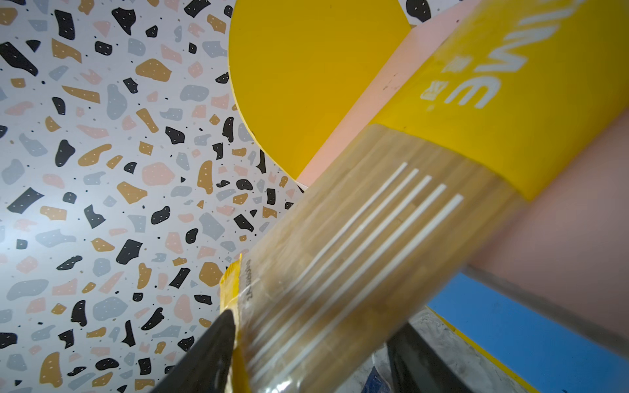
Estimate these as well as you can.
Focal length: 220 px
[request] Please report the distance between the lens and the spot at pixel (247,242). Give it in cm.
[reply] ~60.7 cm
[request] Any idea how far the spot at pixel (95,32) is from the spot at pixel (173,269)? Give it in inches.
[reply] ~19.2 in
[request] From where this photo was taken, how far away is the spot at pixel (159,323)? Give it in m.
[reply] ~0.548 m
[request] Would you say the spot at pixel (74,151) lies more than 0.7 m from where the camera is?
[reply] nope
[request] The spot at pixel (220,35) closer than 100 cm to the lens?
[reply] yep
